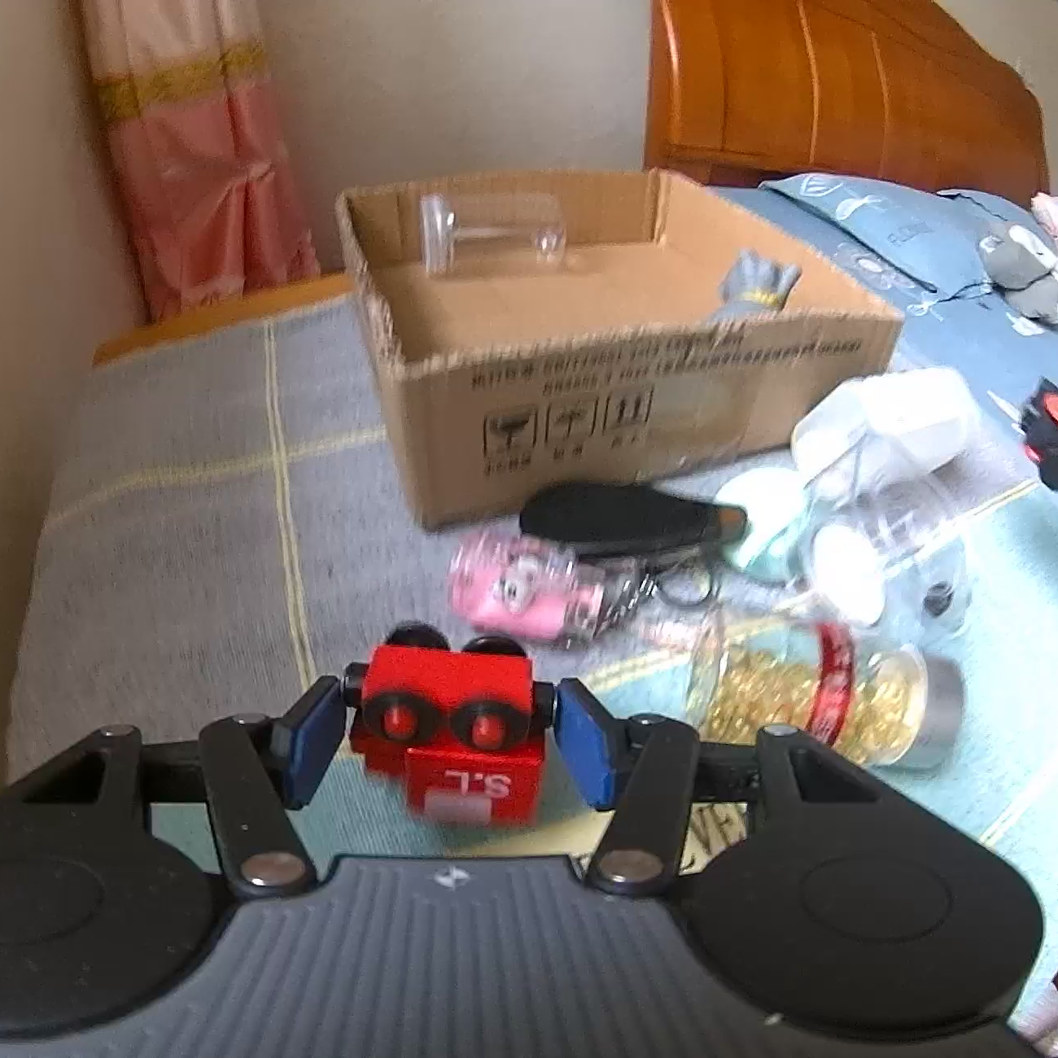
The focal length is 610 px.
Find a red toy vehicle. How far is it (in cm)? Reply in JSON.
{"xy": [447, 721], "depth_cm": 13.4}
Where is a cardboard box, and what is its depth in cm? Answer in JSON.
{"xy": [519, 380], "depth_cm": 19.5}
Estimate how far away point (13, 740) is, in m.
0.178
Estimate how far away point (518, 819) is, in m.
0.139
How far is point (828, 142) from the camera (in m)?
0.861
